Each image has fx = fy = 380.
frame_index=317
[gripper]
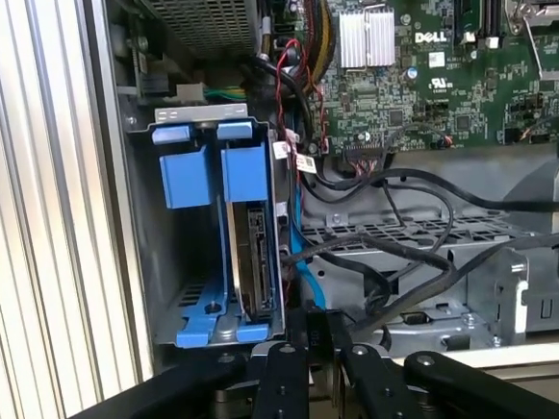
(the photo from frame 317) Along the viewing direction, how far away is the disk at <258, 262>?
About 19.9 cm
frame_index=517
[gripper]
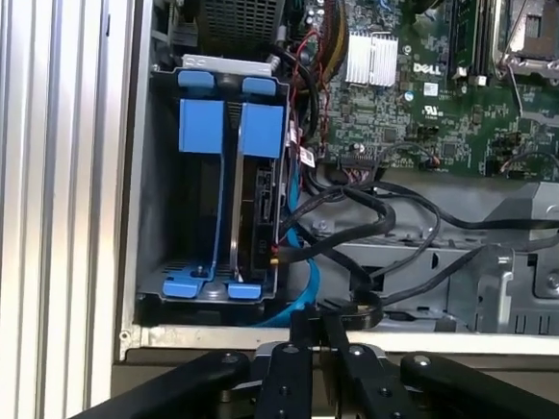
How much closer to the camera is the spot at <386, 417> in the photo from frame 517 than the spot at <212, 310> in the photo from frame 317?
15.1 cm
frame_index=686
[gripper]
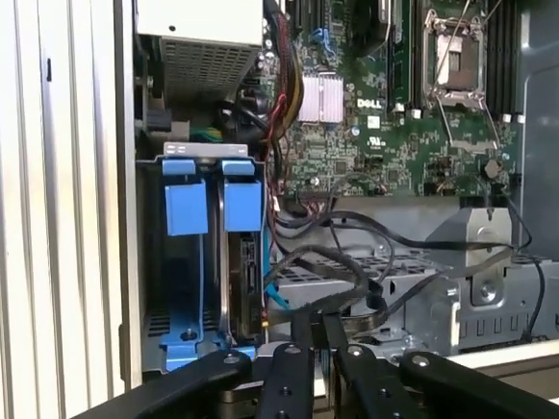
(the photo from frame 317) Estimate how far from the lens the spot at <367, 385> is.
About 8.5 cm
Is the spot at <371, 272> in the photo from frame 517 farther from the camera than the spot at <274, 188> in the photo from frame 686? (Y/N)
N
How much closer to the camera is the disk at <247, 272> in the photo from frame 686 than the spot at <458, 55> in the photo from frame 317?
9.6 cm
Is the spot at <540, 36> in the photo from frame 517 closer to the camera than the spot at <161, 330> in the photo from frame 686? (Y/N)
N
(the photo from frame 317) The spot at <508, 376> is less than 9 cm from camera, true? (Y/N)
N
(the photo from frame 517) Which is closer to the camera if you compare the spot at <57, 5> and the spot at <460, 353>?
The spot at <460, 353>
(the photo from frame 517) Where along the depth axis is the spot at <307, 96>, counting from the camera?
About 28.3 cm
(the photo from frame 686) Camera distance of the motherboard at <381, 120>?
About 37.9 cm
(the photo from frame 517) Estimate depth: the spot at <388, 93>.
About 33.7 cm
